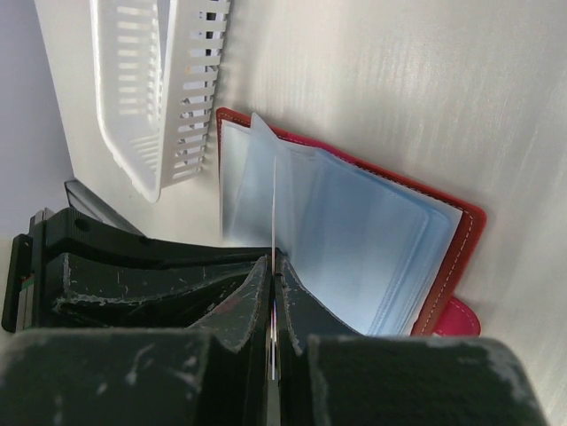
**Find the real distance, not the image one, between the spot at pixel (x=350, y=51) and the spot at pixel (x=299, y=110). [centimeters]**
3.9 cm

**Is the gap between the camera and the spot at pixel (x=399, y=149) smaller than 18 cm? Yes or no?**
yes

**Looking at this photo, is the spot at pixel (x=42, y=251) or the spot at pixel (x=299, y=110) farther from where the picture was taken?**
the spot at pixel (x=299, y=110)

